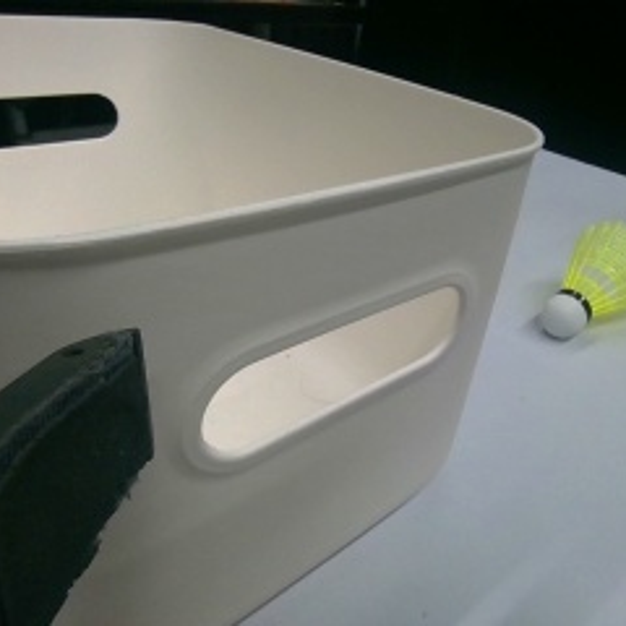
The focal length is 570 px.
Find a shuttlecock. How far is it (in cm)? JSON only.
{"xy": [616, 277], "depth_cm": 35.5}
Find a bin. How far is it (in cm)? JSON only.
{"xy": [170, 178], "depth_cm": 34.6}
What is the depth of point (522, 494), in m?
0.249
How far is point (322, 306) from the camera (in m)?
0.127
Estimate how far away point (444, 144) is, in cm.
21.4
